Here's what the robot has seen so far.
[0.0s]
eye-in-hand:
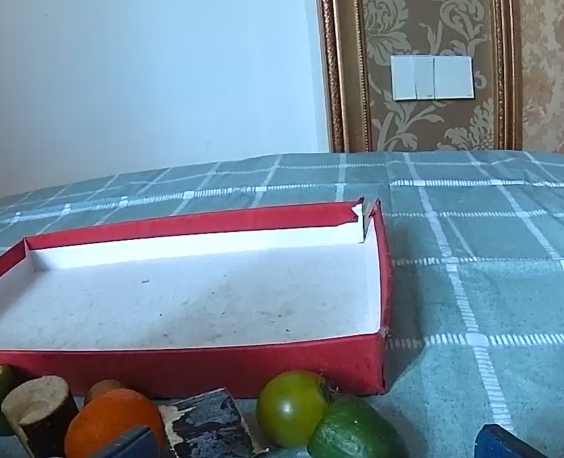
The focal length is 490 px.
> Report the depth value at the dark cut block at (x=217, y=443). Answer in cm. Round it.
17 centimeters
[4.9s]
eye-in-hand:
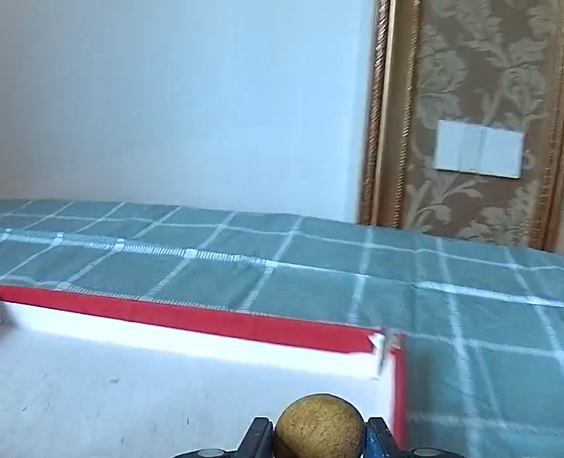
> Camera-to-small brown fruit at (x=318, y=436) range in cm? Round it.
12 centimeters
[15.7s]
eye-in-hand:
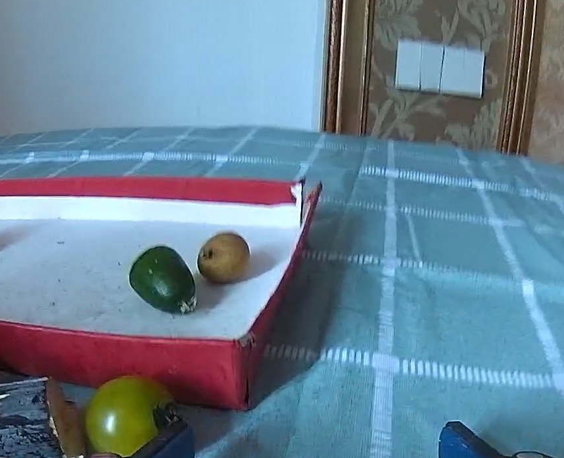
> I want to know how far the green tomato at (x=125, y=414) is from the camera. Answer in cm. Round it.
15 centimeters
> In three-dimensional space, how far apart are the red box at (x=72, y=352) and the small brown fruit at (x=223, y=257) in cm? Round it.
11 centimeters
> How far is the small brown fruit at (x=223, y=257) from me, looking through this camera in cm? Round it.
27 centimeters
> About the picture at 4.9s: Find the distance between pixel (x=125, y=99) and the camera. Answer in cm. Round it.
87 centimeters
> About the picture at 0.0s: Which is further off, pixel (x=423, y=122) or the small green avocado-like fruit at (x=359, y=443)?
pixel (x=423, y=122)
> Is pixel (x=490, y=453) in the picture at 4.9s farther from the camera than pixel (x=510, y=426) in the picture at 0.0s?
yes
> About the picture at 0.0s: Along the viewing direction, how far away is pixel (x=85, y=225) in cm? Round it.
55 centimeters
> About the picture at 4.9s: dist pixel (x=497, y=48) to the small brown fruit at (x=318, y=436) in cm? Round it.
85 centimeters
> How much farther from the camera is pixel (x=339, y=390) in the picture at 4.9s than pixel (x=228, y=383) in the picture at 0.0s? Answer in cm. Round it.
7 centimeters
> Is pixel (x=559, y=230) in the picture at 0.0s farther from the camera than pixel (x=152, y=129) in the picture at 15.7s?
no
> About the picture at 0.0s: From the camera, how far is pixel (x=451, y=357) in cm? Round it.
24 centimeters
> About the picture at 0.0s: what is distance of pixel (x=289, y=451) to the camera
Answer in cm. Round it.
20 centimeters
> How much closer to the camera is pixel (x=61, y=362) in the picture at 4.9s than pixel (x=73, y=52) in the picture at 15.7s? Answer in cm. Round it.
57 centimeters
